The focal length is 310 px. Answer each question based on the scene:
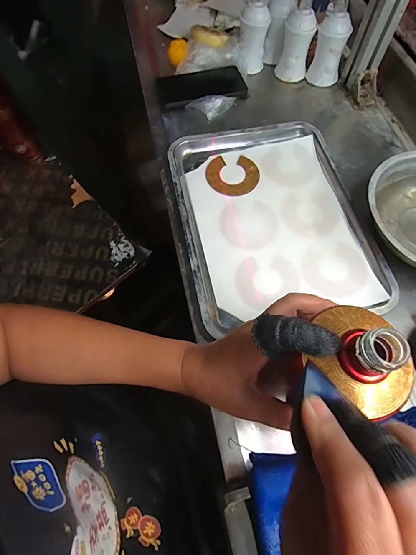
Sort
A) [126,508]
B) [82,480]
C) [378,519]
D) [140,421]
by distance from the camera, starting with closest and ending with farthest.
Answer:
[378,519] < [82,480] < [126,508] < [140,421]

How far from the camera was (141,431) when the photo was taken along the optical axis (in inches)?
13.54

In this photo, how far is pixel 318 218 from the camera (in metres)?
0.455

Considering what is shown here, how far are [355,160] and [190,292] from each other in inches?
14.62

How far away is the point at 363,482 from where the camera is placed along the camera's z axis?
0.123 m

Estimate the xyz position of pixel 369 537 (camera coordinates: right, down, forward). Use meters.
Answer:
(0.061, 0.097, 0.116)

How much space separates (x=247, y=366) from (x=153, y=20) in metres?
0.860

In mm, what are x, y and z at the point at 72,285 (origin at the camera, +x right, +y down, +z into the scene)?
(-257, 15, 578)

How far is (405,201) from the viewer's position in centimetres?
46.9

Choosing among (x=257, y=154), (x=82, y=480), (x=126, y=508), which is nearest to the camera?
(x=82, y=480)

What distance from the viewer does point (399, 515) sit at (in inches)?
4.69

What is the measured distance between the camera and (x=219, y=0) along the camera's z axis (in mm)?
713

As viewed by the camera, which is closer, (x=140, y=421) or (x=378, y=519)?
(x=378, y=519)

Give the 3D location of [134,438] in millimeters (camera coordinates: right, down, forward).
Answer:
(-81, 176, 335)

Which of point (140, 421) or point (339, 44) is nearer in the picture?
point (140, 421)

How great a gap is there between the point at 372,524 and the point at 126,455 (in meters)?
0.266

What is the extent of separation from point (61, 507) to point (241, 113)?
603 mm

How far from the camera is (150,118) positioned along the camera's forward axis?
0.540 m

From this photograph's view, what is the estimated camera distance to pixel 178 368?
284 millimetres

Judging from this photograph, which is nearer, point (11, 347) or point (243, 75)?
point (11, 347)

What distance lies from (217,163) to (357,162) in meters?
0.238

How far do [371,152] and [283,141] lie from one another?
0.157 metres

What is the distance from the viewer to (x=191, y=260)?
411 mm
